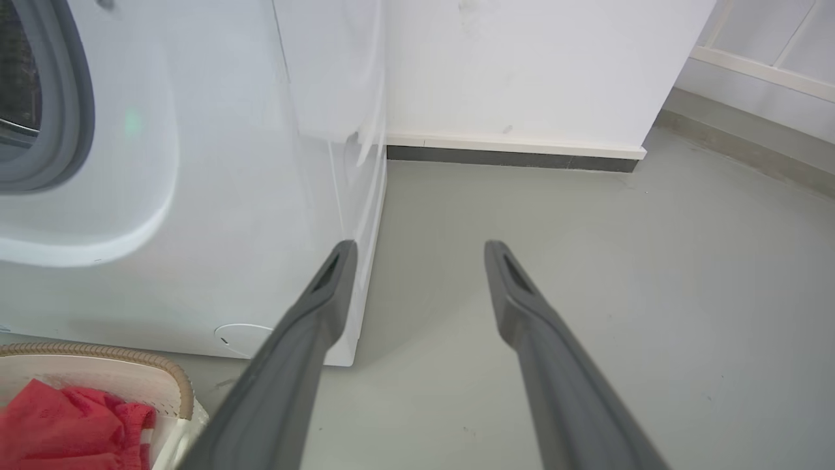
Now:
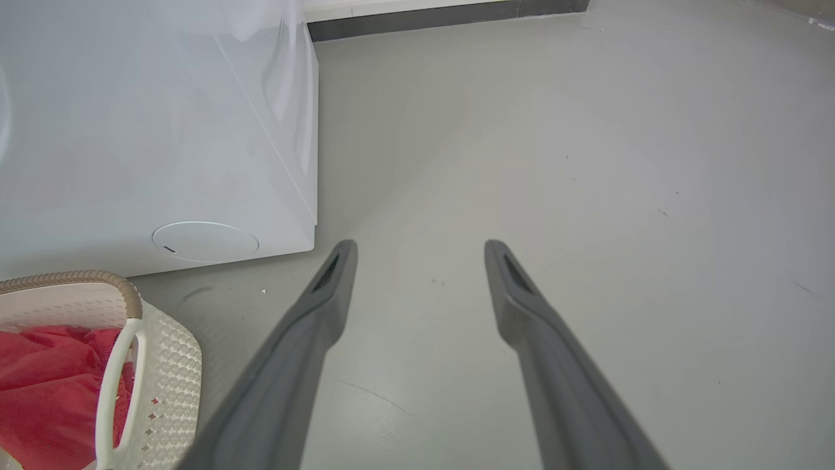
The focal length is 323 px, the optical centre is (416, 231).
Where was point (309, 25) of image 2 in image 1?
[388, 147]
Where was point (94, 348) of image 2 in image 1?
[123, 424]
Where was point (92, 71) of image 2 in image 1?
[238, 214]
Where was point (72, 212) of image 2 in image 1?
[159, 297]
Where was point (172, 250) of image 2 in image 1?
[226, 342]
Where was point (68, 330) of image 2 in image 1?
[105, 397]
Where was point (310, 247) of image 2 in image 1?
[350, 361]
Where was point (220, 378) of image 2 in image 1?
out of view
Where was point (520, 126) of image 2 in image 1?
[566, 273]
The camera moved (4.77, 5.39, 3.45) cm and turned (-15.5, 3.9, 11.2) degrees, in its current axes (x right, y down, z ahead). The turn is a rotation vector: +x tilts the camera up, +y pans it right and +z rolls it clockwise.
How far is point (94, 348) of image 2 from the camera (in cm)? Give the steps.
Match in image 1: (123, 424)
Lens distortion: too large to triangulate
Depth: about 36.0 cm
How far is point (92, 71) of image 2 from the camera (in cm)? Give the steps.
Match in image 1: (238, 214)
Lens distortion: too large to triangulate
Depth: about 19.7 cm
